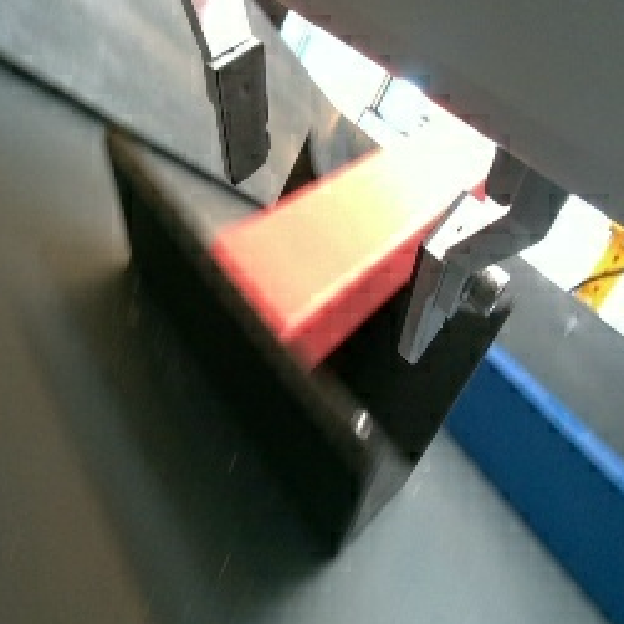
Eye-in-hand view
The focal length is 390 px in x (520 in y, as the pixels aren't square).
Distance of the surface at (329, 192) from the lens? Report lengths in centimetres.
15.6
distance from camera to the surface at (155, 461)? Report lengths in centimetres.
9.7
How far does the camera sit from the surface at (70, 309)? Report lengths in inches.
4.6
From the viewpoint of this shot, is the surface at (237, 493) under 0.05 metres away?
nope
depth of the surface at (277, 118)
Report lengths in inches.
19.3
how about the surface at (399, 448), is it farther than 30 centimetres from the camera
nope
